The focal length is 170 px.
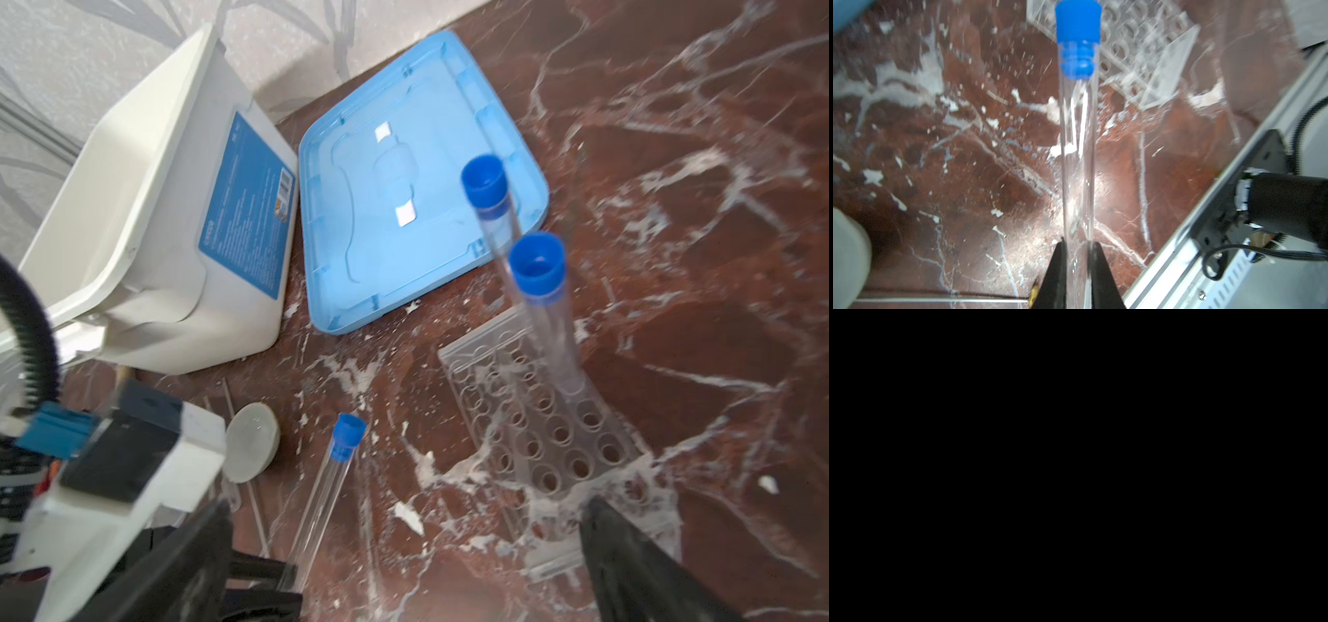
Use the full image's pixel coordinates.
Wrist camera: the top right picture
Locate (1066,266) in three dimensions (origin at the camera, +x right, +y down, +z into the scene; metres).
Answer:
(-0.006, 0.049, 0.080)

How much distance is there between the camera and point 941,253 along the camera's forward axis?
5.10 inches

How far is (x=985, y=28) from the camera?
0.447ft

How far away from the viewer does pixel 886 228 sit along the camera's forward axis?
119 mm

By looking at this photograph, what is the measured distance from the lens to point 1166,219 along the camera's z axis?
196 mm

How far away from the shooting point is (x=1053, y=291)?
0.063 m

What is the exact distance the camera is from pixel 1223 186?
223 mm

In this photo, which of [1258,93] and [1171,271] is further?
[1258,93]

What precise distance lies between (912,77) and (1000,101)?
0.058 metres

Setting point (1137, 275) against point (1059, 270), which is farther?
point (1137, 275)

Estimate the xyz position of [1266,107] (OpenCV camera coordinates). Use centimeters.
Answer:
(27.4, -6.4, 25.3)

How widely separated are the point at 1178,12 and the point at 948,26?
0.230 m

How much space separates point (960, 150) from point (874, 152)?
0.050m

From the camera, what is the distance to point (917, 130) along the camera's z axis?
0.124m

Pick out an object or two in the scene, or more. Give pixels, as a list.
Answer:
- clear blue-capped tube (1078,160)
- clear perforated rack (1140,53)

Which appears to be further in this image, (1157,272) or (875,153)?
(1157,272)

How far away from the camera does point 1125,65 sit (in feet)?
0.574

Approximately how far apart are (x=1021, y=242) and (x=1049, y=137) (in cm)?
8.7
